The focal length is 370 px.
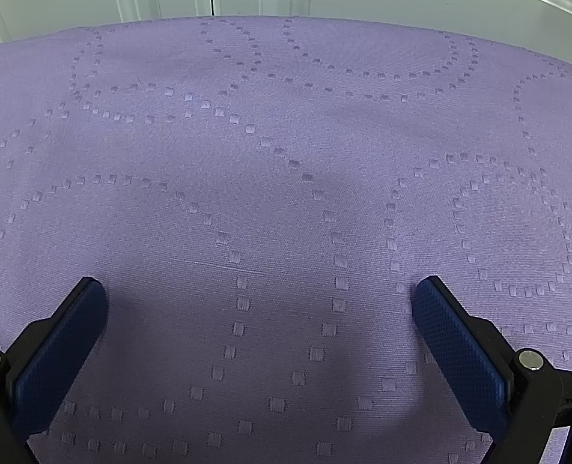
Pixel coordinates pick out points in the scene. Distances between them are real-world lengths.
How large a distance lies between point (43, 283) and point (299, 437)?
94mm

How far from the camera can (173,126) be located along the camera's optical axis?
139 mm

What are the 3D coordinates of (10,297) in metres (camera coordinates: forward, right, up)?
(0.100, -0.093, -0.027)

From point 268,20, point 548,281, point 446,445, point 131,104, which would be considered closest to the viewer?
point 446,445

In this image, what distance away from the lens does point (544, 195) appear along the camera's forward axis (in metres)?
0.133

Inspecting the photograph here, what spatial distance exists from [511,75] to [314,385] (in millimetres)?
194

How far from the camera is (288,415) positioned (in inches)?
3.78

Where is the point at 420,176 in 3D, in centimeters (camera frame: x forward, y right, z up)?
(13.4, 5.2, 2.0)

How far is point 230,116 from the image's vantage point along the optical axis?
0.467ft

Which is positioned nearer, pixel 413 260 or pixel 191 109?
pixel 413 260

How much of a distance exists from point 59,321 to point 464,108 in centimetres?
17.9

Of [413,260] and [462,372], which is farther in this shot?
[413,260]

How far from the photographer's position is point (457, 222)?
126mm

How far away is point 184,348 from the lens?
10.2cm

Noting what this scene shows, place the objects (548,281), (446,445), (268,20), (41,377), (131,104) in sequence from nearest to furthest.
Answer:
(41,377) → (446,445) → (548,281) → (131,104) → (268,20)

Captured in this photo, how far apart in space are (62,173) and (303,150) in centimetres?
9.6

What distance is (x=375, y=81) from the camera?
0.158 meters

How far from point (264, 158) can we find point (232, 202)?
0.072ft

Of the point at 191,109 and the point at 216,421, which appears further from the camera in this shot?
the point at 191,109

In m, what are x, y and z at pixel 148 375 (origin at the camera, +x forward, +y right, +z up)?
(0.097, -0.039, -0.043)

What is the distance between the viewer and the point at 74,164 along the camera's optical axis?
0.417 ft

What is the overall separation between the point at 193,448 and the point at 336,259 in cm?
7.3

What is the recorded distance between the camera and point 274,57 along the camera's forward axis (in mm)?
162
